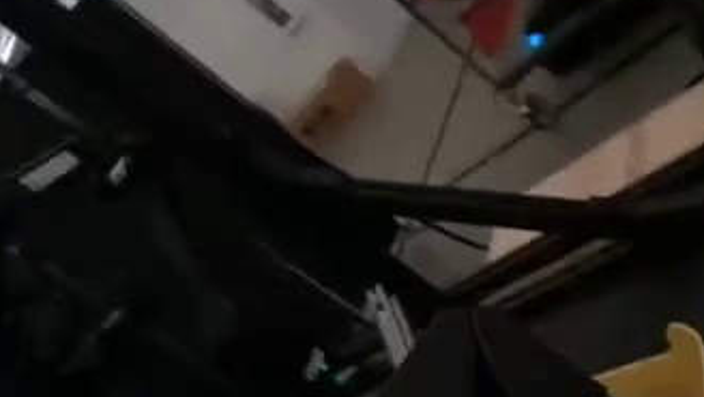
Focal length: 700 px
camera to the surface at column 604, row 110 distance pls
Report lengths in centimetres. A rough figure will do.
It's roughly 231 cm from the lens.
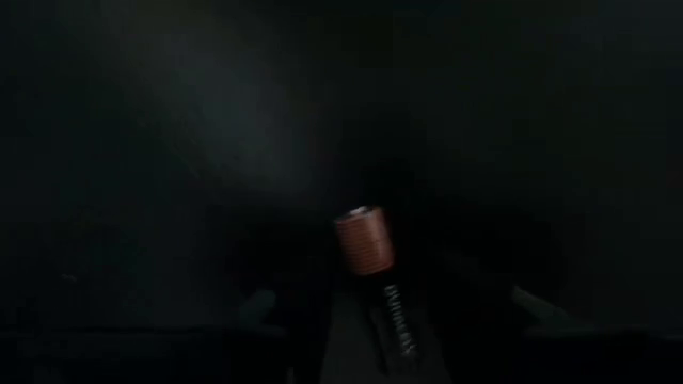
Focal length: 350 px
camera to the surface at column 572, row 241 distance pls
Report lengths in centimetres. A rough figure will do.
It's roughly 10 cm from the lens.
